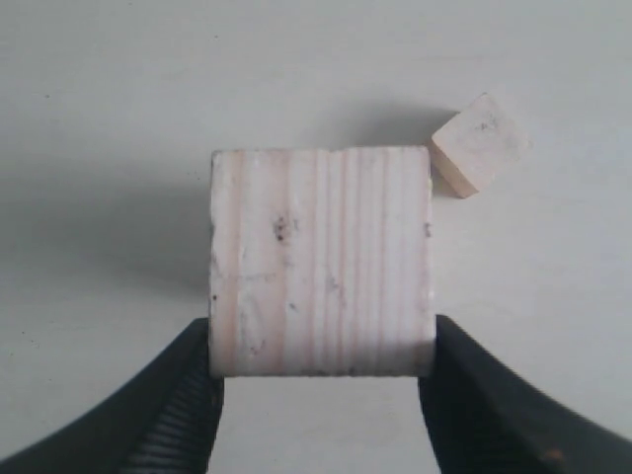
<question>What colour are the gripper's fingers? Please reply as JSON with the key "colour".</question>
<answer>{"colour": "black"}</answer>
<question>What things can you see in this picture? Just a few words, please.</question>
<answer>Two pale blocks, dark gripper fingers, light surface</answer>
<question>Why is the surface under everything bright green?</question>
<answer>It isn't green; it's pale grey.</answer>
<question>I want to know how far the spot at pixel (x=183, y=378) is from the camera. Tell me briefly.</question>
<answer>About 0.085 m.</answer>
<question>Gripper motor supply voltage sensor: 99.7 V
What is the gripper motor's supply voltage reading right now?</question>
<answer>The gripper motor supply voltage reads 99.7 V.</answer>
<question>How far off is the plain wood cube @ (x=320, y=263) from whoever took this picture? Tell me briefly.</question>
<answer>I'd say 0.099 m.</answer>
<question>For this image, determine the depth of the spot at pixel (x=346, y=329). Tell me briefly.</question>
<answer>Its depth is about 0.097 m.</answer>
